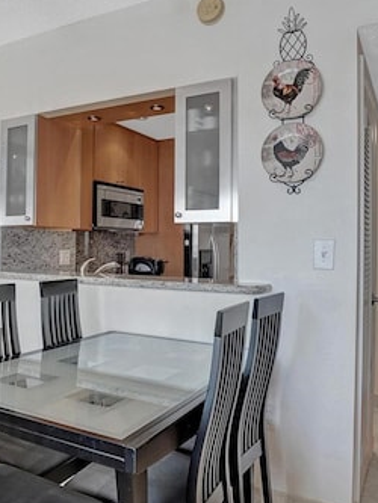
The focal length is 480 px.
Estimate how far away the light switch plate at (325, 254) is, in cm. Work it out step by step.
Edge pixels: (324, 239), (324, 270)
Physical size ~ 14.4 cm
Apparent size = 270 - 239 = 31 px
Depth = focal length * physical size / apparent size = 480 * 14.4 / 31 = 223.0 cm
